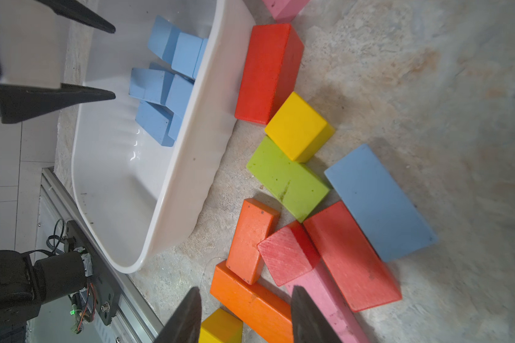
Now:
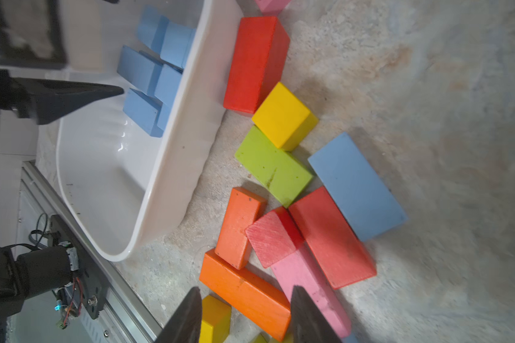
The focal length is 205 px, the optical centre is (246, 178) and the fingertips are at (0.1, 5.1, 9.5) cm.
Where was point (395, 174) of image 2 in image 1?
[421, 189]
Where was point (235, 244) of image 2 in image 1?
[247, 258]
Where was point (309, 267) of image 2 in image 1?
[326, 287]
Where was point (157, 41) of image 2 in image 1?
[168, 51]
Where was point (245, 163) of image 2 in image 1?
[257, 174]
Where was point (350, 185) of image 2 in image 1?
[371, 200]
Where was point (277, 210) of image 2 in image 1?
[291, 225]
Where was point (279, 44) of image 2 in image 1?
[293, 52]
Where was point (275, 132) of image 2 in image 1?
[289, 143]
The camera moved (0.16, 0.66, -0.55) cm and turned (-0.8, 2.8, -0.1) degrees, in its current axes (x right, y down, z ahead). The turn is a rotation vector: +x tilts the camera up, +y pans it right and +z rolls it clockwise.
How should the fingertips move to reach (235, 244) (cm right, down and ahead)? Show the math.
Same point in image 1: (247, 258)
Lens distortion: small, but non-square pixels can throw off triangulation
Depth by eye ≈ 17.7 cm
Right of the camera ≈ -0.9 cm
Down from the camera ≈ 5.3 cm
From the fingertips = (right, down, depth) - fingertips = (-0.9, 5.3, 17.7) - (0.1, 5.1, 9.5) = (-1.0, 0.2, 8.2) cm
Between the fingers? no
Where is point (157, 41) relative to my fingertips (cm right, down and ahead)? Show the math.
Same point in image 1: (168, 51)
Lens distortion: small
With the camera's turn undone = (168, 51) rotated by (0.8, -2.8, 0.1) degrees = (156, 44)
Parallax in y = 44 - 41 = 3 px, too small to triangulate
Depth by eye ≈ 19.4 cm
Right of the camera ≈ -8.4 cm
Down from the camera ≈ -12.1 cm
From the fingertips = (right, down, depth) - fingertips = (-8.4, -12.1, 19.4) - (0.1, 5.1, 9.5) = (-8.5, -17.2, 9.9) cm
Between the fingers? no
